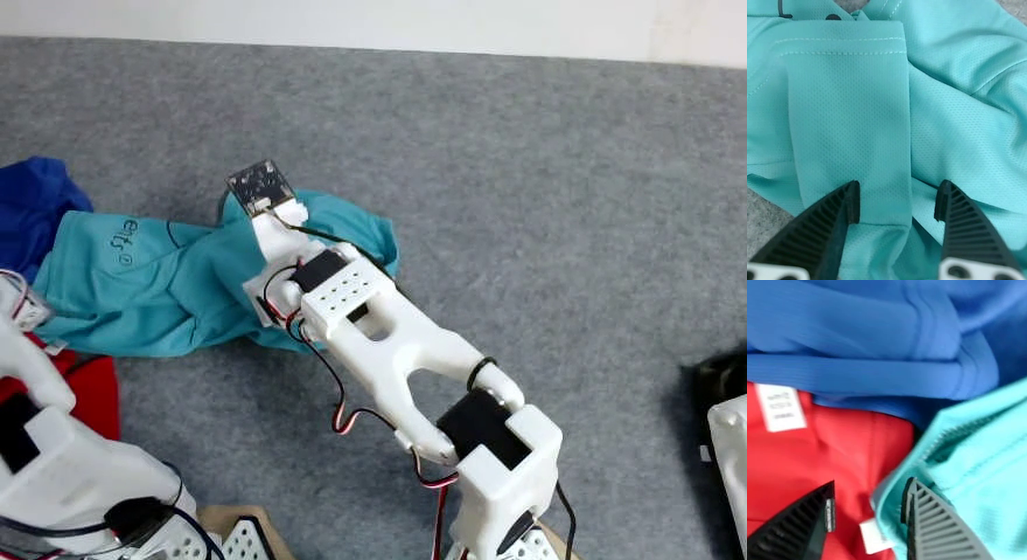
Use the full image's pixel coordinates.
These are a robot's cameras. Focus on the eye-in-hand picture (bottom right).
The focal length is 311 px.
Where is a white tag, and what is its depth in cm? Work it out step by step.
Position in the image: (780, 407)
Opposite edges: (776, 385), (787, 430)
Span in the image = √((787 − 776)² + (430 − 385)²) = 46 px
True span ≈ 1.6 cm
Depth = focal length × true span ÷ span in the image = 311 × 1.6 ÷ 46 = 10.8 cm
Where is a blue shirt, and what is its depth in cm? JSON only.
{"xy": [837, 334], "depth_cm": 9.7}
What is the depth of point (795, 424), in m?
0.110
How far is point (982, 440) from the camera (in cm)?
11.5
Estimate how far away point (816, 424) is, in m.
0.123
